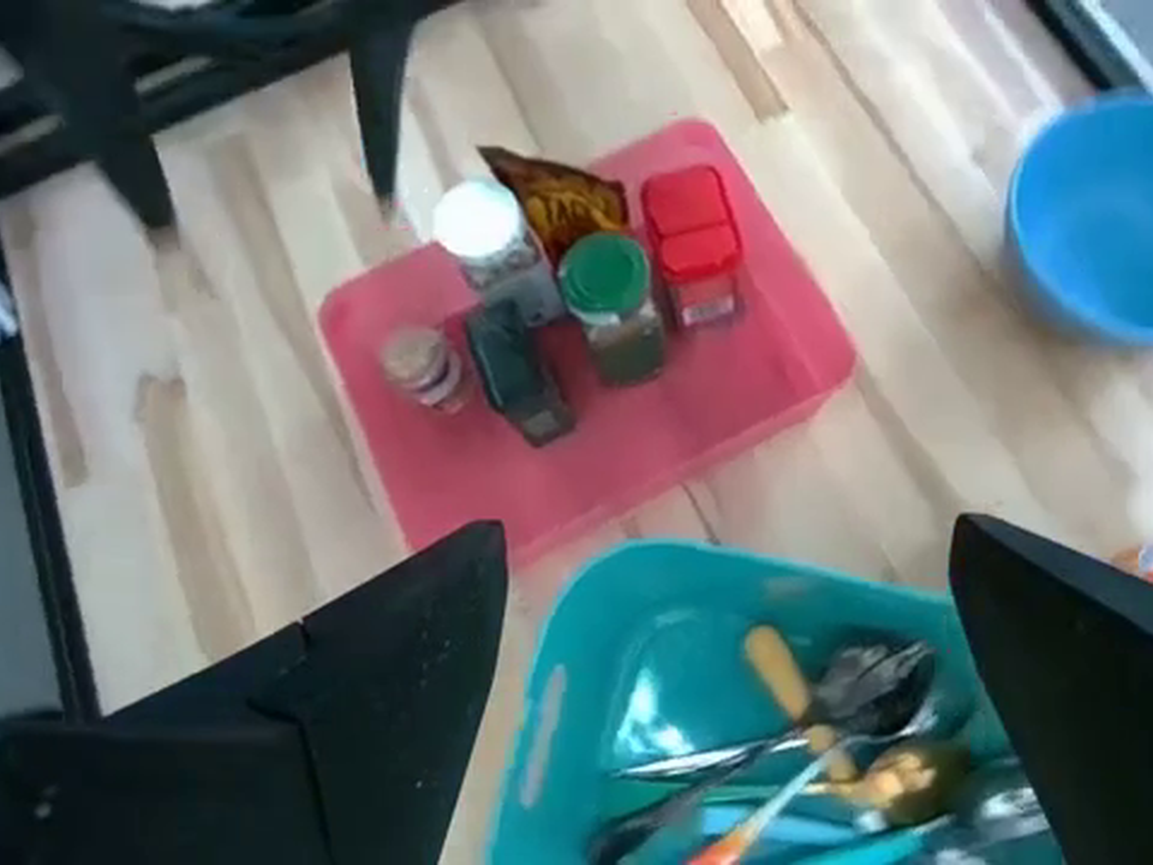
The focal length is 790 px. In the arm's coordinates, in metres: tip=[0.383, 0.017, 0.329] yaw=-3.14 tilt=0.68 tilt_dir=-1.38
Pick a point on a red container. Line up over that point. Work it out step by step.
Red container: at (690, 234)
Spot straight below the gripper: (786, 647)
Error right in the picture ≈ -0.041 m
Error up in the picture ≈ 0.209 m
Picture right, in the arm's axes = (cos(yaw), sin(yaw)) = (cos(-3.14), sin(-3.14)) = (-1.000, -0.002)
Picture up, in the arm's axes = (-sin(yaw), cos(yaw)) = (0.002, -1.000)
Move = error right × picture right + error up × picture up = -0.041 × (-1.000, -0.002) + 0.209 × (0.002, -1.000) = (0.041, -0.209) m
New position = tip + move = (0.383, 0.017) + (0.041, -0.209) = (0.424, -0.192) m
Length of the move = √(0.041² + (-0.209)²) = 0.213 m
Lined up before the move (within 0.02 m)? 0.213 ≥ 0.02, so no
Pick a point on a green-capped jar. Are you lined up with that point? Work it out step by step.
Green-capped jar: at (606, 279)
Spot straight below the gripper: (786, 647)
Error right in the picture ≈ -0.079 m
Error up in the picture ≈ 0.170 m
Picture right, in the arm's axes = (cos(yaw), sin(yaw)) = (cos(-3.14), sin(-3.14)) = (-1.000, -0.002)
Picture up, in the arm's axes = (-sin(yaw), cos(yaw)) = (0.002, -1.000)
Move = error right × picture right + error up × picture up = -0.079 × (-1.000, -0.002) + 0.170 × (0.002, -1.000) = (0.079, -0.170) m
New position = tip + move = (0.383, 0.017) + (0.079, -0.170) = (0.462, -0.153) m
Length of the move = √(0.079² + (-0.170)²) = 0.187 m
Lined up (within 0.02 m)? 0.187 ≥ 0.02, so no
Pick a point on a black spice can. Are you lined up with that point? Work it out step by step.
Black spice can: at (524, 380)
Spot straight below the gripper: (786, 647)
Error right in the picture ≈ -0.127 m
Error up in the picture ≈ 0.130 m
Picture right, in the arm's axes = (cos(yaw), sin(yaw)) = (cos(-3.14), sin(-3.14)) = (-1.000, -0.002)
Picture up, in the arm's axes = (-sin(yaw), cos(yaw)) = (0.002, -1.000)
Move = error right × picture right + error up × picture up = -0.127 × (-1.000, -0.002) + 0.130 × (0.002, -1.000) = (0.127, -0.130) m
New position = tip + move = (0.383, 0.017) + (0.127, -0.130) = (0.510, -0.113) m
Length of the move = √(0.127² + (-0.130)²) = 0.182 m
Lined up (within 0.02 m)? 0.182 ≥ 0.02, so no
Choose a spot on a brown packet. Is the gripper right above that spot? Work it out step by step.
Brown packet: at (548, 195)
Spot straight below the gripper: (786, 647)
Error right in the picture ≈ -0.111 m
Error up in the picture ≈ 0.221 m
Picture right, in the arm's axes = (cos(yaw), sin(yaw)) = (cos(-3.14), sin(-3.14)) = (-1.000, -0.002)
Picture up, in the arm's axes = (-sin(yaw), cos(yaw)) = (0.002, -1.000)
Move = error right × picture right + error up × picture up = -0.111 × (-1.000, -0.002) + 0.221 × (0.002, -1.000) = (0.111, -0.221) m
New position = tip + move = (0.383, 0.017) + (0.111, -0.221) = (0.494, -0.204) m
Length of the move = √(0.111² + (-0.221)²) = 0.247 m
Lined up (within 0.02 m)? 0.247 ≥ 0.02, so no
